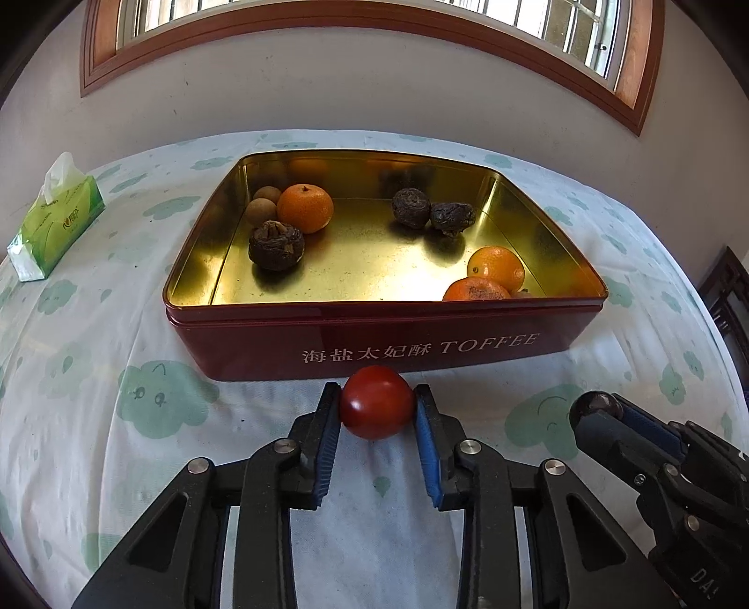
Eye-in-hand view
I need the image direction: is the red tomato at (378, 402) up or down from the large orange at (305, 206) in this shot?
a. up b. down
b
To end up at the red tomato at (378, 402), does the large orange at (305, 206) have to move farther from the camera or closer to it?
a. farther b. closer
b
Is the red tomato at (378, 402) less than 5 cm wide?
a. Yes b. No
a
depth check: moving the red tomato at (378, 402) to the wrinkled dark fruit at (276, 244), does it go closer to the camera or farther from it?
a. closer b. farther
b
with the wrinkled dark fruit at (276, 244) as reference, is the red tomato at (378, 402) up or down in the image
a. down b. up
a
